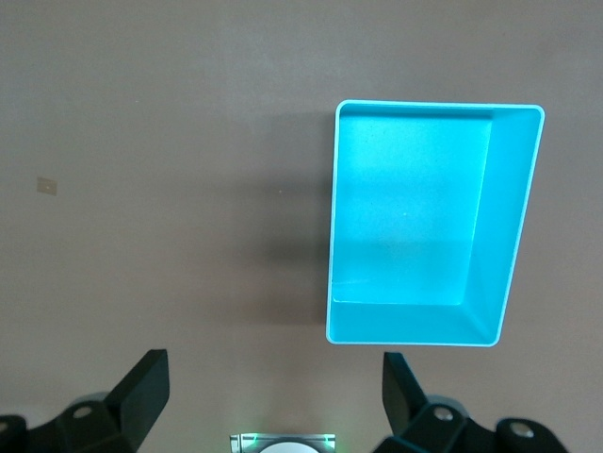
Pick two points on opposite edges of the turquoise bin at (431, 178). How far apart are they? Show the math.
Real size ≈ 25.3 cm
Opposite edges: (332, 219), (521, 227)
Apparent size = sqrt((521 - 332)^2 + (227 - 219)^2) = 189 px
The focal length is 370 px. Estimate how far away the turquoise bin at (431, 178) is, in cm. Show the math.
Depth = focal length * real size / apparent size = 370 * 25.3 / 189 = 49.5 cm
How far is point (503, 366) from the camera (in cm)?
63.3
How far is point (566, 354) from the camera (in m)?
0.62
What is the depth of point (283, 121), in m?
0.52
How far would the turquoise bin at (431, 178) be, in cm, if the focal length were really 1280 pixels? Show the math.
Depth = focal length * real size / apparent size = 1280 * 25.3 / 189 = 171.3 cm
